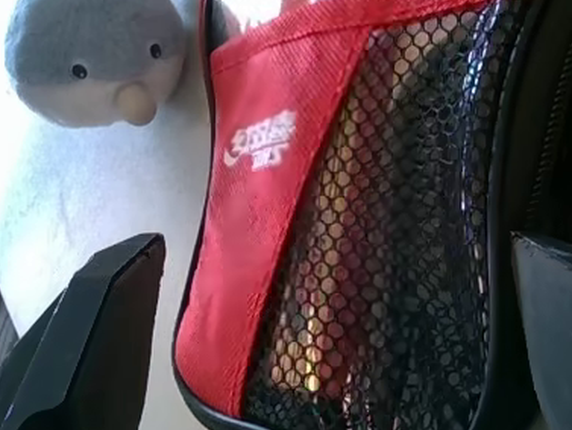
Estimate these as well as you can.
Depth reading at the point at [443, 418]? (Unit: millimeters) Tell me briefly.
The depth is 121 mm.
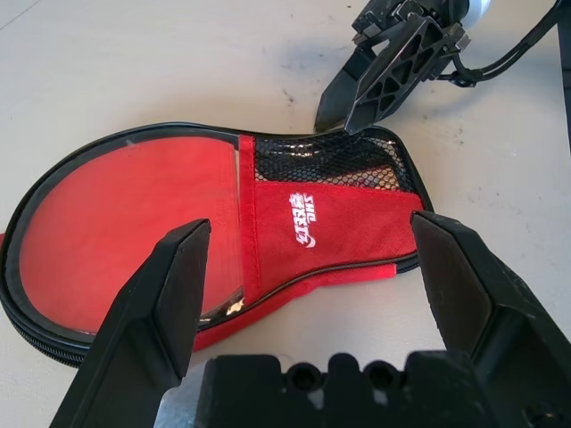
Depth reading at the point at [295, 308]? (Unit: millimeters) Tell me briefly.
The depth is 227 mm.
